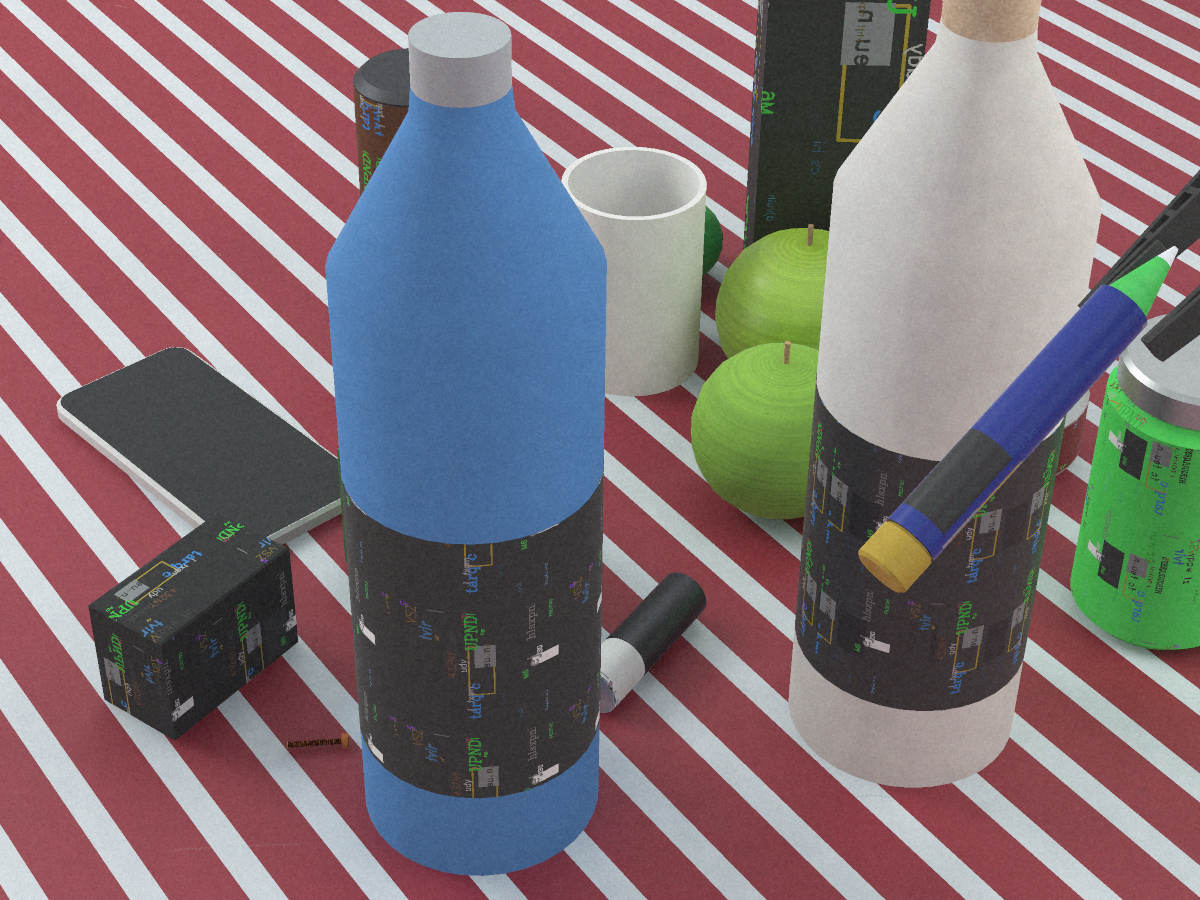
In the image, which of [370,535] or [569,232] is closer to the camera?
[569,232]

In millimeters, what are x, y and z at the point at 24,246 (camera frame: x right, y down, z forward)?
(-298, -105, 1123)

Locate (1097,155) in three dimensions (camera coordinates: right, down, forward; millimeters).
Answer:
(278, -164, 1213)

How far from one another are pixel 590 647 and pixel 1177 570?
0.252m

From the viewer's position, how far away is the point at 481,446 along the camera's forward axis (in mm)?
668

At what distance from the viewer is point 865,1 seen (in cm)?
96.1

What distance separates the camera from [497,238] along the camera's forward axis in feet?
2.104

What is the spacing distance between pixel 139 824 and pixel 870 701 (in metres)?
0.274

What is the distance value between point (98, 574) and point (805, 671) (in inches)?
12.02

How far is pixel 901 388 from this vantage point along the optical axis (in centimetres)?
71.7

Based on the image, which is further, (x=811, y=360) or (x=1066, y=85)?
(x=1066, y=85)

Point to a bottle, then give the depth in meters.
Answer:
(472, 470), 0.673 meters

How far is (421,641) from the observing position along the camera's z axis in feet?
2.362

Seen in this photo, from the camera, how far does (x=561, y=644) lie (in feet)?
2.404

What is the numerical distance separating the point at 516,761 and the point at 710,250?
15.62 inches

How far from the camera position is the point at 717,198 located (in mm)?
1170

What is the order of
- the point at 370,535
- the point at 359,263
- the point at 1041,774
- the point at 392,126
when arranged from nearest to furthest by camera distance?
the point at 359,263, the point at 370,535, the point at 1041,774, the point at 392,126

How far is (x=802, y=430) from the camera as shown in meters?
0.903
